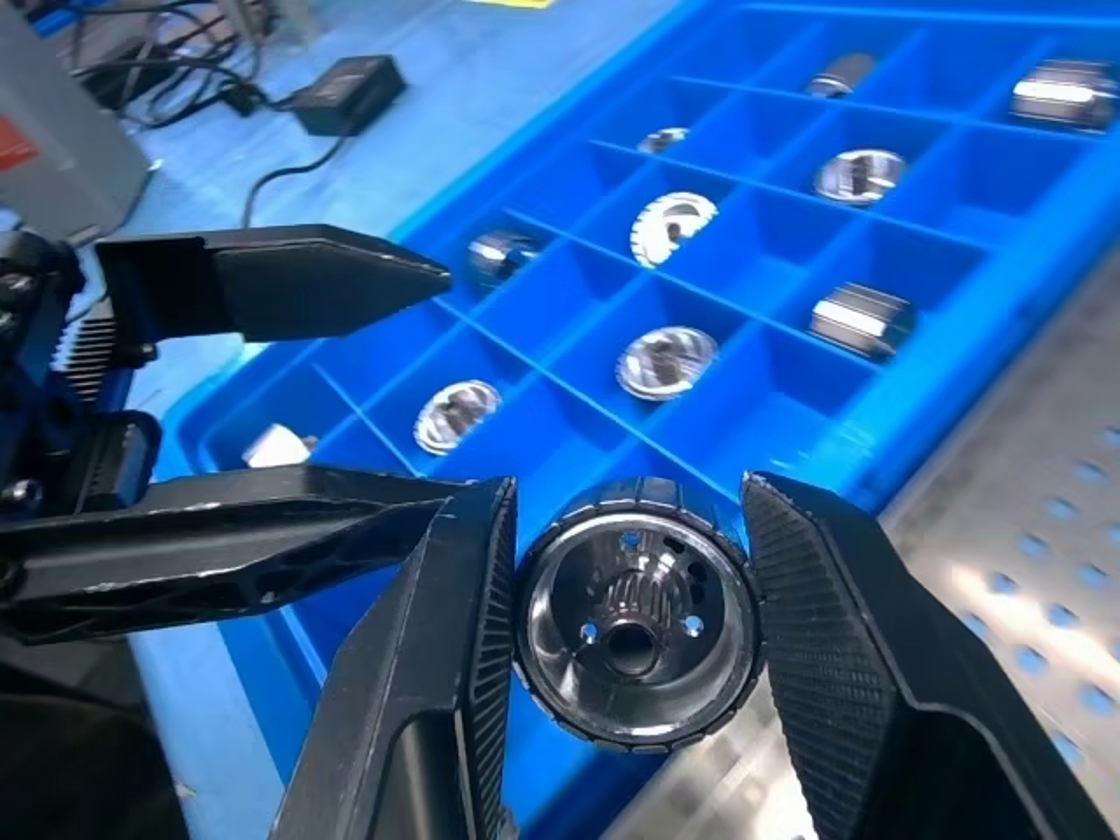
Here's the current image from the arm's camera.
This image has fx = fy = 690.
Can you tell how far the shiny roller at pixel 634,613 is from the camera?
3.6 in.
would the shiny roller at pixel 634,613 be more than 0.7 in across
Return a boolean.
True
